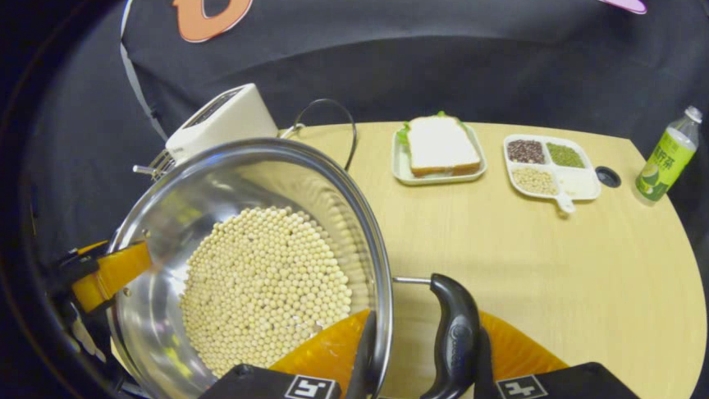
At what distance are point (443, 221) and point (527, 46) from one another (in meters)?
0.481

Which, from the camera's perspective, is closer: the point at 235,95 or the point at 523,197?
the point at 523,197

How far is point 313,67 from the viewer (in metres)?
0.559

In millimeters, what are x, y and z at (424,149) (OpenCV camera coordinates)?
(105, -87, 385)

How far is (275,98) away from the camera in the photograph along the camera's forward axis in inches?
25.49

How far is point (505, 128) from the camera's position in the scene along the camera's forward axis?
1.449 feet

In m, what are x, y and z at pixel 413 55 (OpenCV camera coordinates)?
(0.110, -0.362, 0.490)

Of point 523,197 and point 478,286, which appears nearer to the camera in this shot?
point 478,286

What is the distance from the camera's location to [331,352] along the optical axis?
9.2 centimetres

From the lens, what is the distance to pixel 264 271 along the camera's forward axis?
0.202m

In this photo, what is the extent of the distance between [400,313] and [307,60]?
0.613 metres

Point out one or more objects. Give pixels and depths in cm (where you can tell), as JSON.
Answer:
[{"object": "sandwich plate", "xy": [438, 148], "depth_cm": 38.2}, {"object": "green bottle", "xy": [666, 156]}, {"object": "pot", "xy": [215, 189], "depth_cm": 23.3}, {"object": "divided dish", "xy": [550, 166], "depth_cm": 32.8}]

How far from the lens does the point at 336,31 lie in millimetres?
474

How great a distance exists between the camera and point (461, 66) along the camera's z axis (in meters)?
0.479

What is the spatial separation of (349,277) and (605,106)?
734 millimetres

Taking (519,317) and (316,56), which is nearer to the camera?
(519,317)

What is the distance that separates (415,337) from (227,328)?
189 mm

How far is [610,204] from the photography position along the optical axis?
0.264 m
